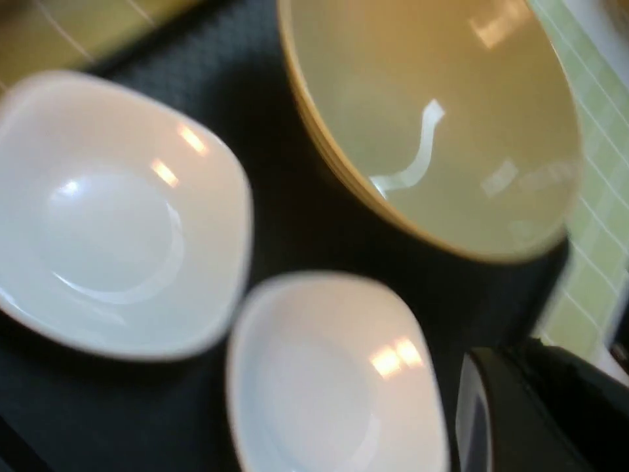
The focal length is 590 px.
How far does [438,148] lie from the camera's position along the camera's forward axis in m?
0.447

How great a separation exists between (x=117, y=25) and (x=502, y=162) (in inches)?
10.86

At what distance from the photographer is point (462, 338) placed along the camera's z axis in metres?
0.404

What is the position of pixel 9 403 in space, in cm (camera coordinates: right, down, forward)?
(-13.5, 7.4, 25.8)

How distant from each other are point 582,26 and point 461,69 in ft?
0.903

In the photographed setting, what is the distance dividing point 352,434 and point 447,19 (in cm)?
29.7

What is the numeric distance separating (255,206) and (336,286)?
0.069m

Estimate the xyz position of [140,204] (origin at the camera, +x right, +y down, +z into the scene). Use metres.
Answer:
(-0.093, -0.017, 0.314)

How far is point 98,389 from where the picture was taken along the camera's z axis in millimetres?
278

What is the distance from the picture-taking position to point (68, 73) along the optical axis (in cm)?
32.3

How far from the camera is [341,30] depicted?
396 mm

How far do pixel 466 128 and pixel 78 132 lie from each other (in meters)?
0.282

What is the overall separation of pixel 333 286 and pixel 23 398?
0.167 m

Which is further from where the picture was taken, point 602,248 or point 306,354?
point 602,248

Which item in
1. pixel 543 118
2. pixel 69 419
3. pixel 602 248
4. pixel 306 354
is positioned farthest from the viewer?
pixel 602 248

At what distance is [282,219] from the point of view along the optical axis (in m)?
0.363

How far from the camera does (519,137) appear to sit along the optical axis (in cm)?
43.4

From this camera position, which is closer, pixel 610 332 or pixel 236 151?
pixel 236 151

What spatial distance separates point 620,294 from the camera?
519 millimetres

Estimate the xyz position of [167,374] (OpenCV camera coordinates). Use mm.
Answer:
(-74, 70, 296)

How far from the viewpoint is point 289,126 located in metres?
0.389

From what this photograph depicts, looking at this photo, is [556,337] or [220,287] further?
[556,337]

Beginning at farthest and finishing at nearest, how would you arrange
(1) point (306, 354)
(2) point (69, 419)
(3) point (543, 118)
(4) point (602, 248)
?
(4) point (602, 248) > (3) point (543, 118) > (1) point (306, 354) > (2) point (69, 419)
